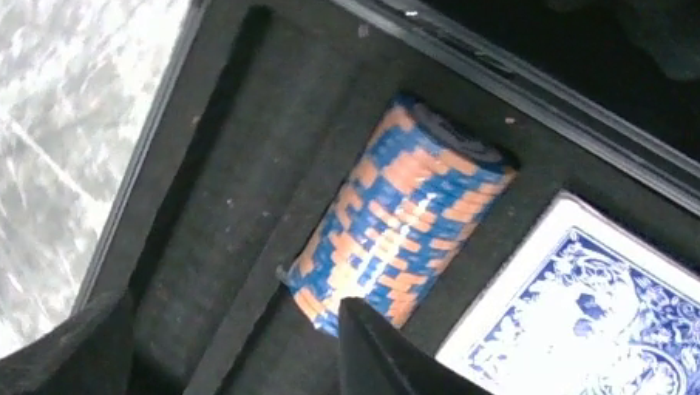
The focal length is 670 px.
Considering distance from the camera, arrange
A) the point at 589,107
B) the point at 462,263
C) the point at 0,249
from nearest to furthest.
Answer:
the point at 589,107
the point at 462,263
the point at 0,249

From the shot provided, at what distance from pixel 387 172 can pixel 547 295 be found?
0.185 feet

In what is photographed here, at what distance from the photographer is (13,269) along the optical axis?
33.3 cm

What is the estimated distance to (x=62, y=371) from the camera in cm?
9.0

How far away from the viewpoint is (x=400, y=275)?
194 millimetres

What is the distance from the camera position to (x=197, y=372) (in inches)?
9.79

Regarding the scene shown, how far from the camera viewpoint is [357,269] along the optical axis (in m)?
0.195

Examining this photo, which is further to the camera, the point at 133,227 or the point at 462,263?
the point at 133,227

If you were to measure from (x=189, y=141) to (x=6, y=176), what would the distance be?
0.494ft

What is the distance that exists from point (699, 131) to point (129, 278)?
189 mm

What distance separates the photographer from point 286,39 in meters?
0.222

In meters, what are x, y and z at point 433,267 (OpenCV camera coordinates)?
(0.023, 0.020, 0.196)

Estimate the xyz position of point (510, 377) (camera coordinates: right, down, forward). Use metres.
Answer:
(0.047, 0.053, 0.204)

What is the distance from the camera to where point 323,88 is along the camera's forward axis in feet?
0.734

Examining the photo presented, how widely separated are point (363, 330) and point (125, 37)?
0.204 m

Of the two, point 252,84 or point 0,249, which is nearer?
point 252,84

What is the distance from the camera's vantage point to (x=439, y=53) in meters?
0.188

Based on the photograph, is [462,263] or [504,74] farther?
[462,263]

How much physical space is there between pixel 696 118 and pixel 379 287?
90 mm

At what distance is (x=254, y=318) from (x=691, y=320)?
0.131 metres

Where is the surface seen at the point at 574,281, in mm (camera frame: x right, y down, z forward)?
(60, 23, 191)

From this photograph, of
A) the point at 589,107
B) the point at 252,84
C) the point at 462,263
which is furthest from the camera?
the point at 252,84

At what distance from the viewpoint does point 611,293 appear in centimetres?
18.9
